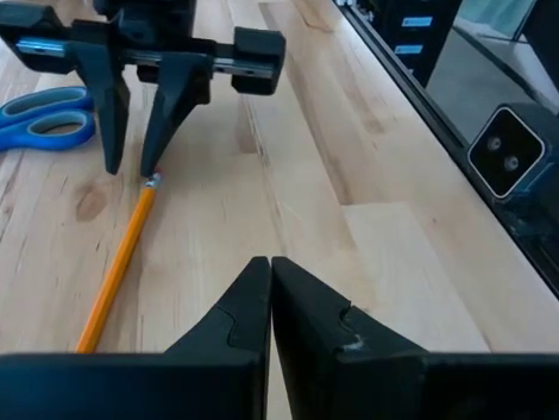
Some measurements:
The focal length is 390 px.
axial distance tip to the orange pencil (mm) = 67
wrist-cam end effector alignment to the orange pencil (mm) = left 79, then down 55
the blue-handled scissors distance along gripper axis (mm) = 199
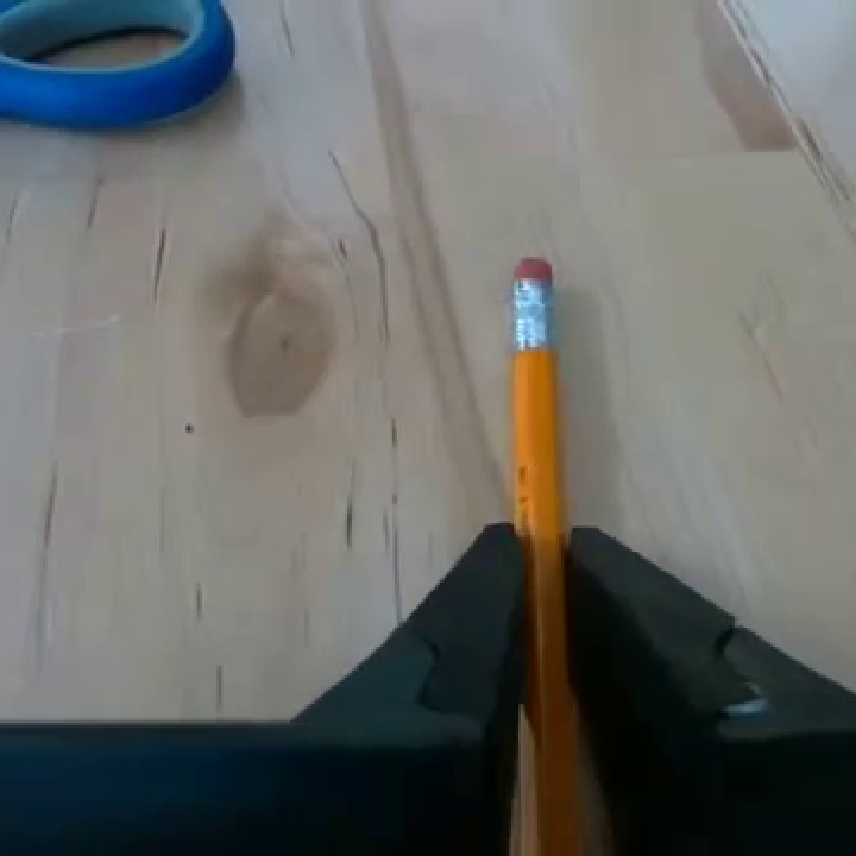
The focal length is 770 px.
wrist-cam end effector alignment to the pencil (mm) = left 4, then up 29
